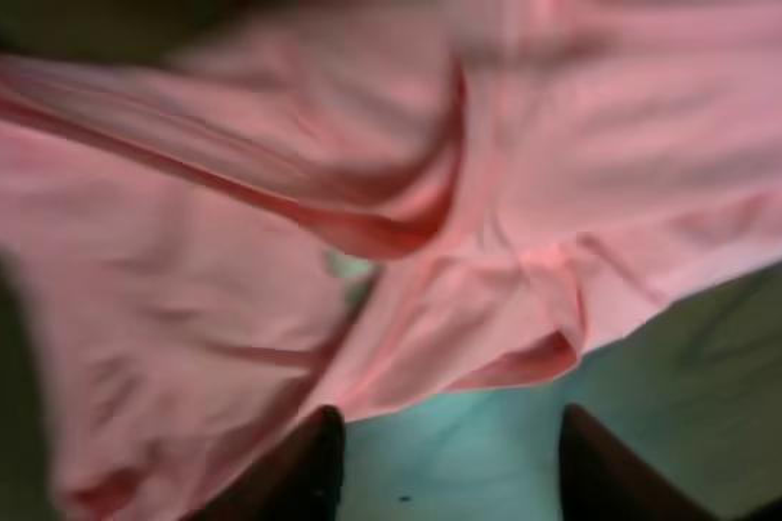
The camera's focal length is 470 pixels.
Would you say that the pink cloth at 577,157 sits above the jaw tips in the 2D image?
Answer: yes
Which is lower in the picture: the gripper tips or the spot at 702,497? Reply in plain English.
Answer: In the picture, the spot at 702,497 appears lower than the gripper tips.
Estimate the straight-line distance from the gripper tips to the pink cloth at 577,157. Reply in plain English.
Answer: roughly 19.4 cm
